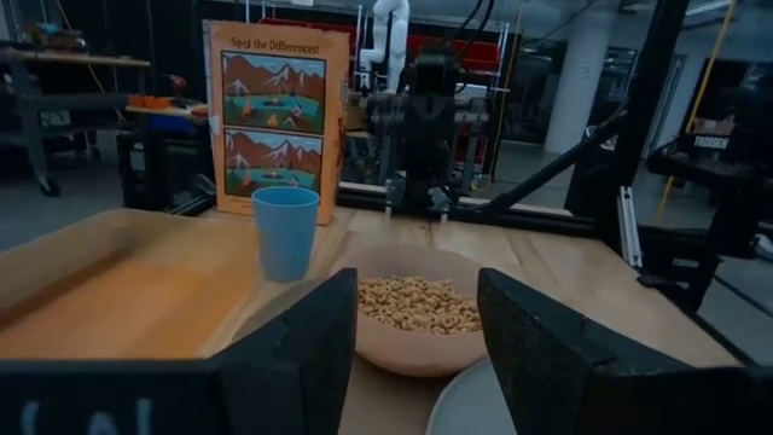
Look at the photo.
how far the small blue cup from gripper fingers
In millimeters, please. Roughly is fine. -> 352
